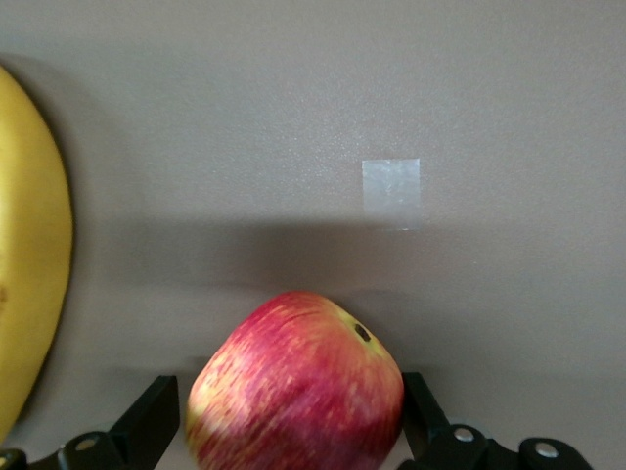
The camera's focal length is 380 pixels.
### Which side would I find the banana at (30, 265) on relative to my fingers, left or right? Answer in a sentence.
In this image, the banana at (30, 265) sits on the gripper's left.

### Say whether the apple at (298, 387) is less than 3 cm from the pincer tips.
no

